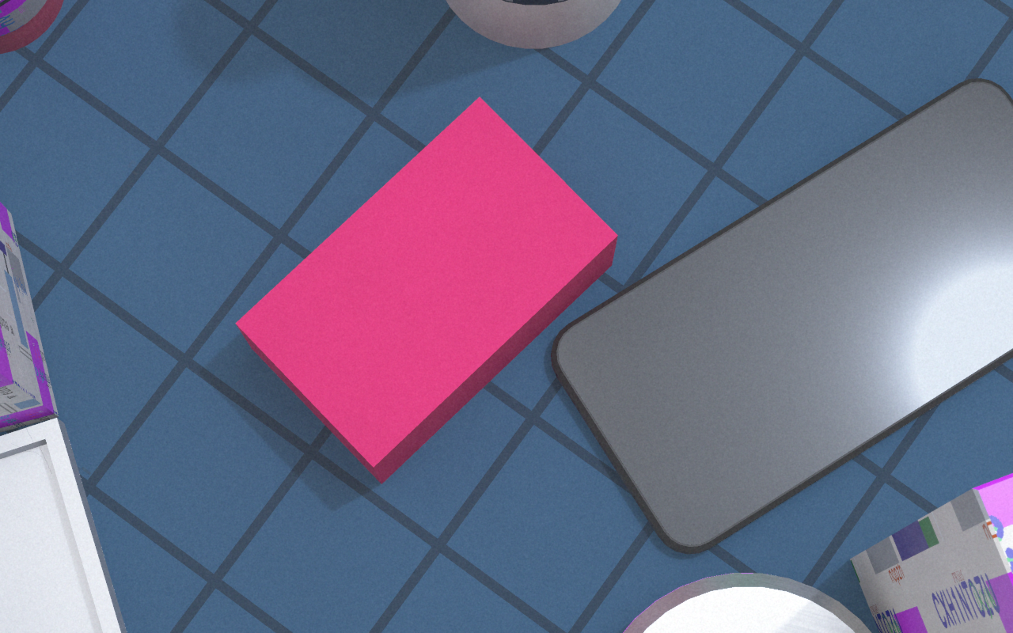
i need the depth for the block at (430, 289)
Reply in plain English. I'd say 24.3 inches.
Please tell me the depth of the phone at (806, 324) as seen from the camera. Reply in plain English. The depth is 25.5 inches.
What's the range from the camera to the spot at pixel (571, 13)? Reply in plain English. Approximately 25.4 inches.
Under 52 inches from the camera, the spot at pixel (332, 364)? yes
The spot at pixel (47, 319) — depth? Reply in plain English. Approximately 25.9 inches.
how far away is the spot at pixel (378, 429) from the camera in this shot
Reply in plain English. It's about 24.1 inches away.
How far does the spot at pixel (457, 282) lie from the point of view of this shot? Reply in plain English. The camera is 24.4 inches from the spot at pixel (457, 282).
what is distance of the spot at pixel (755, 287) to the camera
Reply in plain English. It's 25.6 inches away.
